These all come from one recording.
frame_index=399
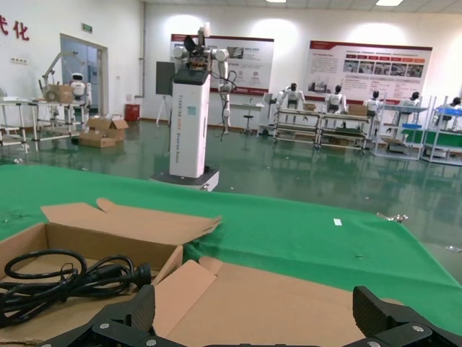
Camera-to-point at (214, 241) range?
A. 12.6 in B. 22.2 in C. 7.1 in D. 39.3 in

B.

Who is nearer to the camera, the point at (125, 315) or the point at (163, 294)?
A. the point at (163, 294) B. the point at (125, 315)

B.

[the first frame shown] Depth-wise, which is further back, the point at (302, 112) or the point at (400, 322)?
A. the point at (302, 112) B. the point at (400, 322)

A.

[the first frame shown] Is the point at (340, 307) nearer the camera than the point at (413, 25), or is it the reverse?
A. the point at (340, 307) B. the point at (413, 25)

A.

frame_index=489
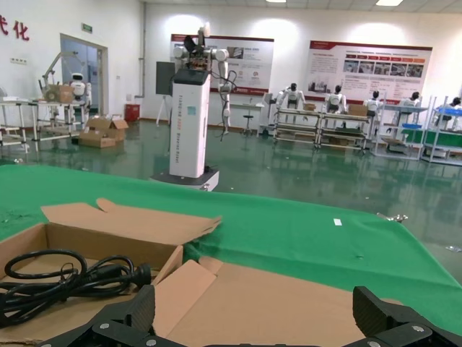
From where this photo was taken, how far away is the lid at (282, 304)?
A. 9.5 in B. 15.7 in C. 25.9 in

B.

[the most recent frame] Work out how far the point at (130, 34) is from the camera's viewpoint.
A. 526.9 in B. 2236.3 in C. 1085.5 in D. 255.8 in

D.

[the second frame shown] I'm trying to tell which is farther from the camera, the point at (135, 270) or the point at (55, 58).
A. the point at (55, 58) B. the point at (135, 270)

A.

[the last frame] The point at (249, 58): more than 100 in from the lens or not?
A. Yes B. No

A.

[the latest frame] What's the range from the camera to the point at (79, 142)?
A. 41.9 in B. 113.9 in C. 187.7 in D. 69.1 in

C.

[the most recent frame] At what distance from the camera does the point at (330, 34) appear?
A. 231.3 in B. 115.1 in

A.

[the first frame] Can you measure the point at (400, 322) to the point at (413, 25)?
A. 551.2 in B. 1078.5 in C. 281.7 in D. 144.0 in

C.

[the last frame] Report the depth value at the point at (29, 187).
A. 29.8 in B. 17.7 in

A.

